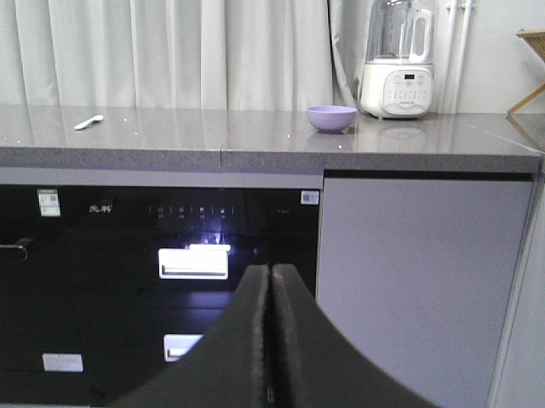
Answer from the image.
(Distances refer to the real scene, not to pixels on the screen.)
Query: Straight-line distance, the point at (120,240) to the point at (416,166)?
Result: 0.689 m
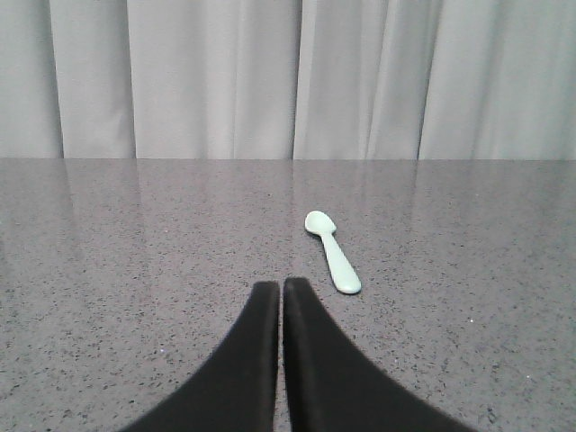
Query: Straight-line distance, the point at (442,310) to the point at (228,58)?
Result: 0.547 m
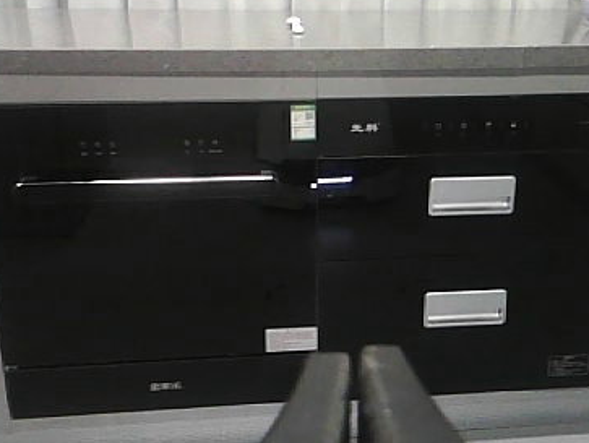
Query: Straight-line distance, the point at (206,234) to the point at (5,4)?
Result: 0.910 m
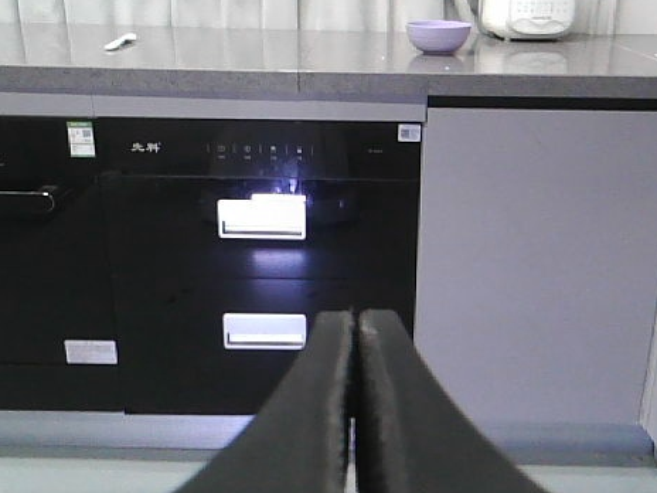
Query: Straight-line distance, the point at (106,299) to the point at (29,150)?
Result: 0.319 m
